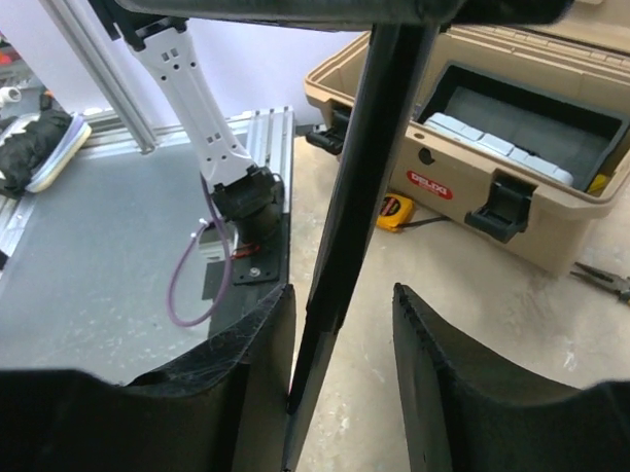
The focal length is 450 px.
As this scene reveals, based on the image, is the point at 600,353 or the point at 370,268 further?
the point at 370,268

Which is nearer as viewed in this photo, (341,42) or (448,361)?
(448,361)

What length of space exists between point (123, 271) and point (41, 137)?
1.243 feet

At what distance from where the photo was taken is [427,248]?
2.107ft

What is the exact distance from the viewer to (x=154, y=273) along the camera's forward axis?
2.382 ft

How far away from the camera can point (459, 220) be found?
2.084 ft

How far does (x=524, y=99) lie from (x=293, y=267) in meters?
0.421

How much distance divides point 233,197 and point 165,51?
19.9 centimetres

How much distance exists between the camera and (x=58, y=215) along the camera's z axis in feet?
2.840

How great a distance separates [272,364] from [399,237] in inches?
22.15

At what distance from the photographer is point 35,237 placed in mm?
842

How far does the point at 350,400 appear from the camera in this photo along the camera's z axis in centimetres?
53.7

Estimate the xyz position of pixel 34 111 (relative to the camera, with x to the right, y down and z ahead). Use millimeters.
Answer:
(-711, -317, 1188)

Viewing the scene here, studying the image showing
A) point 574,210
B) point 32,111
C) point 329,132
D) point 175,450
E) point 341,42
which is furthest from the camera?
point 32,111

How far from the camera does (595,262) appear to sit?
56.6 cm

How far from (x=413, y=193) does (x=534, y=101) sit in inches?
8.62

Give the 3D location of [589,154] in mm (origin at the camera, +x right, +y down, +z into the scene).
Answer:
(381, -113, 589)

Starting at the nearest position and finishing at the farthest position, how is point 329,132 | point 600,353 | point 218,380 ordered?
point 218,380 → point 600,353 → point 329,132

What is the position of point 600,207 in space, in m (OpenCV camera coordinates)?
(0.283, -0.029, 0.419)

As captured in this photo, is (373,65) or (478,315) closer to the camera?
(373,65)

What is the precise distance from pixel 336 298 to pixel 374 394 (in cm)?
46.2

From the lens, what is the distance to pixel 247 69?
85.1cm

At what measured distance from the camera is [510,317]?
1.807 feet
